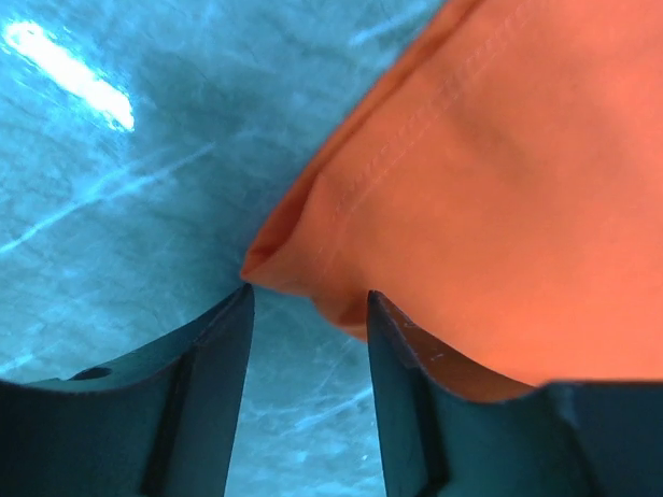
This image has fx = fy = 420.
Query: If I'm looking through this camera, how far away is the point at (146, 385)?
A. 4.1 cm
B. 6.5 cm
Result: B.
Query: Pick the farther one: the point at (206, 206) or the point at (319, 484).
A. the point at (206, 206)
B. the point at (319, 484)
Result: B.
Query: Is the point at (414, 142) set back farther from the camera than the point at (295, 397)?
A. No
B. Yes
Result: A.
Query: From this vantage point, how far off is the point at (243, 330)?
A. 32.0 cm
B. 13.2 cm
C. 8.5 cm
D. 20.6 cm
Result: B.
